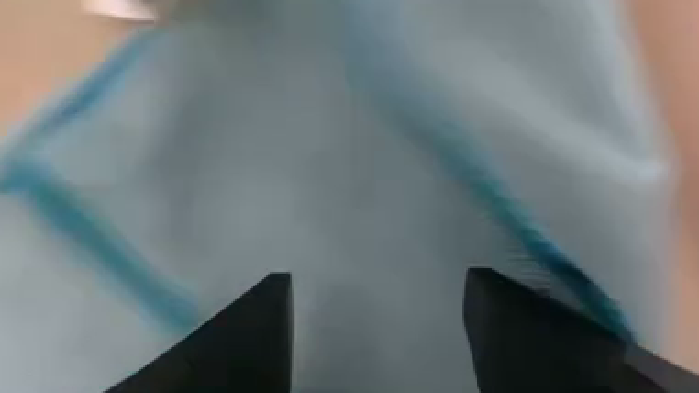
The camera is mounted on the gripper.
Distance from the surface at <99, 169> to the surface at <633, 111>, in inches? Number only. 5.0
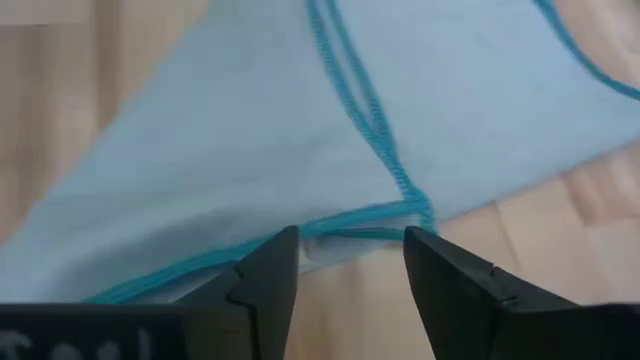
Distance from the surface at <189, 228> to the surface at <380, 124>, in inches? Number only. 4.0
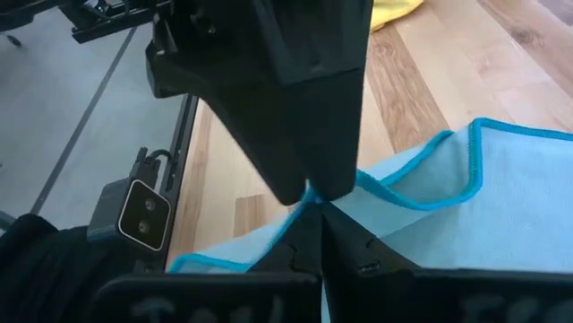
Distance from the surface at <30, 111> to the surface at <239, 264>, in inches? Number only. 109.4
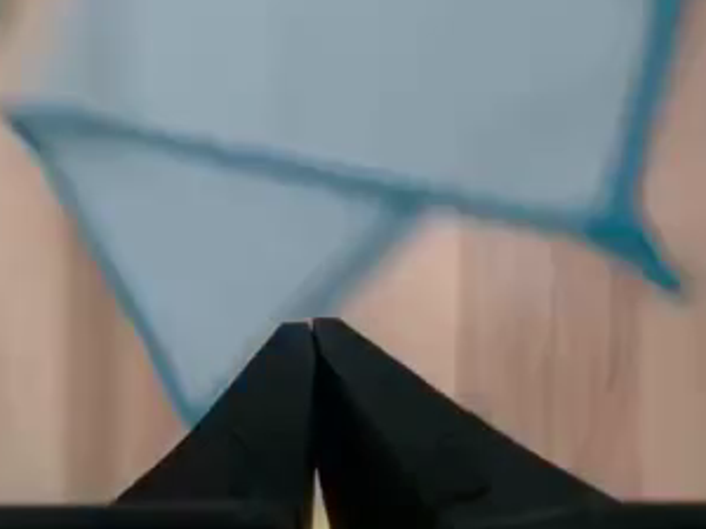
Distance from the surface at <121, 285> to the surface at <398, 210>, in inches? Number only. 4.7
